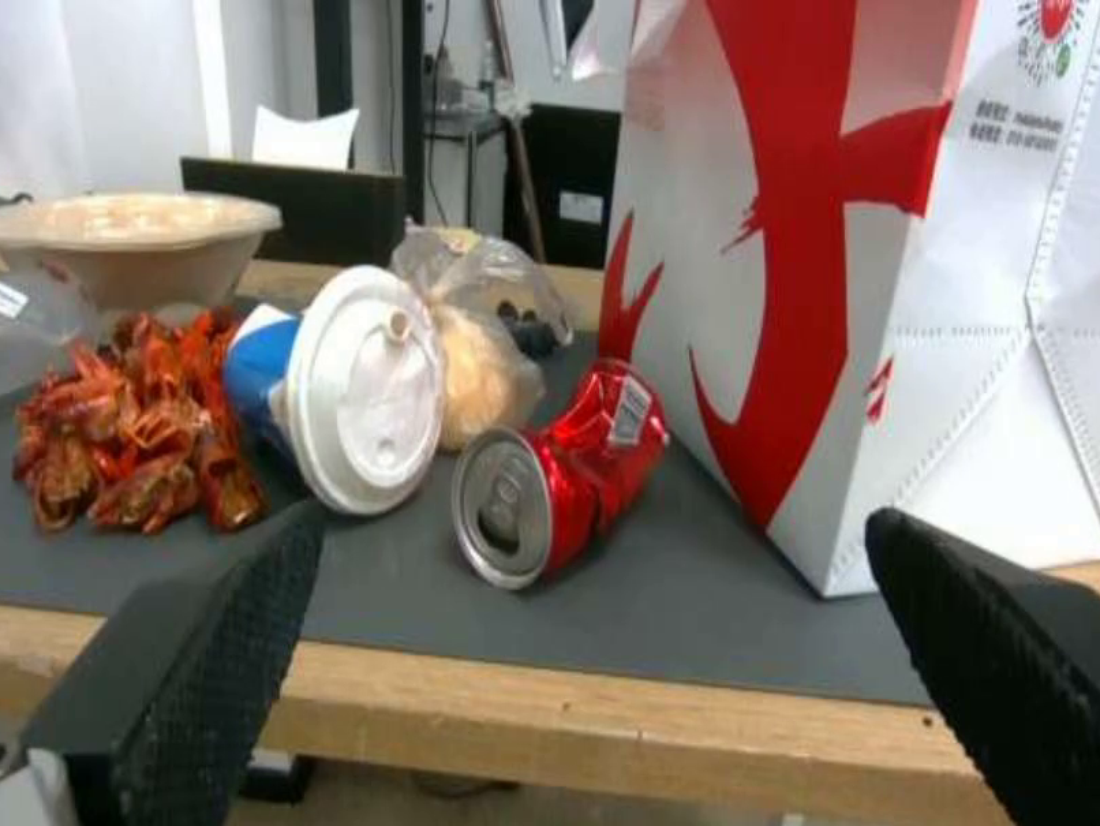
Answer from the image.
[INFO] true width of the white lid at (363, 384): 3 in.
[INFO] Distance (the takeout bag at (900, 257), the beige bowl at (139, 250)): 18 in.
[INFO] farther from lens, the beige bowl at (139, 250) or the crushed red can at (535, 493): The beige bowl.
[INFO] greater camera distance (the takeout bag at (900, 257), the white lid at (363, 384)): The white lid.
